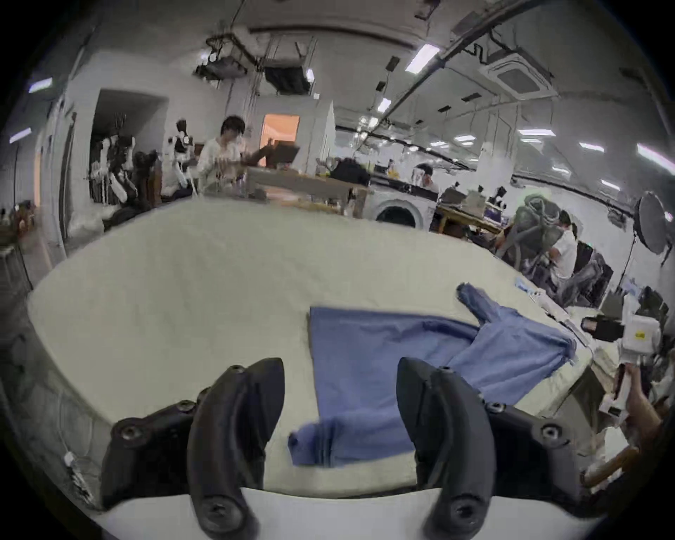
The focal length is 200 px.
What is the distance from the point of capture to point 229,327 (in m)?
0.283

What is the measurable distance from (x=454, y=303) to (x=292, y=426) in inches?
19.01

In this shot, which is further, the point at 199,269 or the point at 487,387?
the point at 199,269

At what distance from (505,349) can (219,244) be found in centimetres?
79.5

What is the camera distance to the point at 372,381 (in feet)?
0.794

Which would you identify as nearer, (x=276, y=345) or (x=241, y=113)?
(x=276, y=345)

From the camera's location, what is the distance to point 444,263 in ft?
2.529

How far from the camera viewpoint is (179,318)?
0.866ft

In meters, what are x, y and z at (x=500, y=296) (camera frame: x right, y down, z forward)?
(0.596, 0.094, 0.574)

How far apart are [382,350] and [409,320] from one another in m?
0.104

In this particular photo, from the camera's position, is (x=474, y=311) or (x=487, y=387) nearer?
(x=487, y=387)

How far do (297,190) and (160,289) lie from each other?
3.501ft

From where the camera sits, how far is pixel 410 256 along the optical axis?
762mm

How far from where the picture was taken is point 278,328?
1.012 ft

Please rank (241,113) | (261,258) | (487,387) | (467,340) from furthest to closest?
(241,113) → (261,258) → (467,340) → (487,387)

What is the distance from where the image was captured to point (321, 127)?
5091mm

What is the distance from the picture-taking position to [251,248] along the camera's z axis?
0.564 m

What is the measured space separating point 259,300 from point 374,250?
1.631 feet

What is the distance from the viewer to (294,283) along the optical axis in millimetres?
440

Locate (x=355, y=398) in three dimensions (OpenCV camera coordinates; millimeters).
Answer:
(23, 159, 218)

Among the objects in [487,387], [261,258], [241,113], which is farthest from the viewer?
[241,113]

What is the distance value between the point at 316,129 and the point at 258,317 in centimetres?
649.7

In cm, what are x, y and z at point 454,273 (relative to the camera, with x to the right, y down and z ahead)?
(44.4, 1.1, 68.5)
